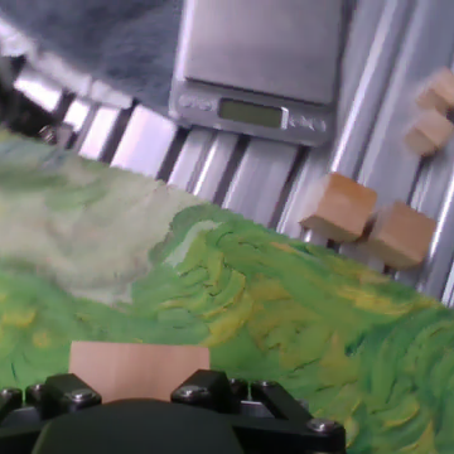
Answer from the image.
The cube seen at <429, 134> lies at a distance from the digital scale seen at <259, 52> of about 125 millimetres.
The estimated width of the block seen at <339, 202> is 39 millimetres.
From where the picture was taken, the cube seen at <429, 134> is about 378 millimetres away.
